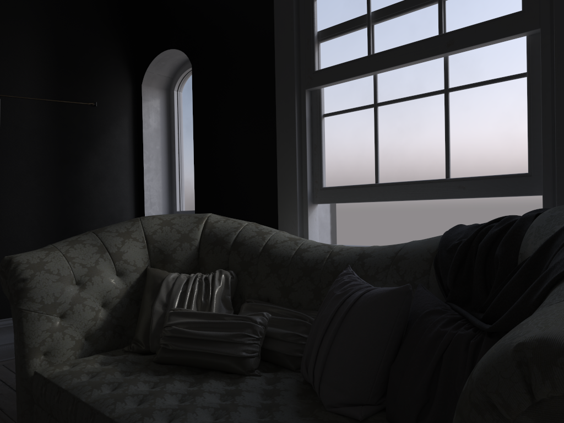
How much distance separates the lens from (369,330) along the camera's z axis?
1.61 m

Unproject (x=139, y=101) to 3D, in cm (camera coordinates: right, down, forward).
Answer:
(-138, -116, 473)

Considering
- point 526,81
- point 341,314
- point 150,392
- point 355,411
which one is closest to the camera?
point 355,411

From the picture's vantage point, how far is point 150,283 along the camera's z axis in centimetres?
258

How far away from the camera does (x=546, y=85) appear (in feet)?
6.88

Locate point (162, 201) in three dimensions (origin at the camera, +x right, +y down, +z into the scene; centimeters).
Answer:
(-119, -19, 484)

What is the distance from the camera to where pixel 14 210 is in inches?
156

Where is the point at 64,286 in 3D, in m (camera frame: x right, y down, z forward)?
(-1.08, 0.32, 2.43)

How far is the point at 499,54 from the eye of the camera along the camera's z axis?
2308mm

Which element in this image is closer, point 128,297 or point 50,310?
point 50,310

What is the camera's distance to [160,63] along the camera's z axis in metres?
4.61

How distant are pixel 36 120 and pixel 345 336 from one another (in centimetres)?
355

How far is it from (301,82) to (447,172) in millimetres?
1126

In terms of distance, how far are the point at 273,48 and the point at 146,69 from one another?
1.73 meters

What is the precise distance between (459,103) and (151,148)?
3.16m

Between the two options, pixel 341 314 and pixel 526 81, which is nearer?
pixel 341 314

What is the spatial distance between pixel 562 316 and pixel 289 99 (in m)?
2.58

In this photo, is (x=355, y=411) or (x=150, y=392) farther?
(x=150, y=392)

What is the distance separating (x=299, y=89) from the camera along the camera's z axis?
312 centimetres

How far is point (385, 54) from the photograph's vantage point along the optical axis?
8.70 feet

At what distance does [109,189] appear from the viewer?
4553 mm

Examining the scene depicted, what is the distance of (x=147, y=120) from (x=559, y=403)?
456 cm

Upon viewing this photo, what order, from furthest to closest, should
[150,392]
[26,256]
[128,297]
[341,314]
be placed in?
[128,297] → [26,256] → [150,392] → [341,314]
